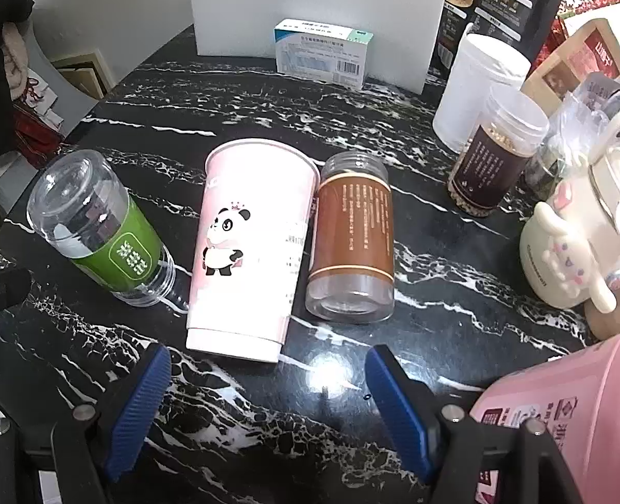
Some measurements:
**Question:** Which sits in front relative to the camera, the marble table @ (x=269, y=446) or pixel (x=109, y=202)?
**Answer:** pixel (x=109, y=202)

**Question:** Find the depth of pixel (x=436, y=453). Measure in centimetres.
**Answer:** ~6.6 centimetres

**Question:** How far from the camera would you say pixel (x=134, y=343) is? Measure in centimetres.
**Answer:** ~21.9 centimetres

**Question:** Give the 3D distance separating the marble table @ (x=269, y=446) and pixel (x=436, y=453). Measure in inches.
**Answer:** ~6.4 inches

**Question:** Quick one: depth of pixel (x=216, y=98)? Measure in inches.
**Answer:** ~14.3 inches

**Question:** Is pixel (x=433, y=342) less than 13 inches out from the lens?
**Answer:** yes

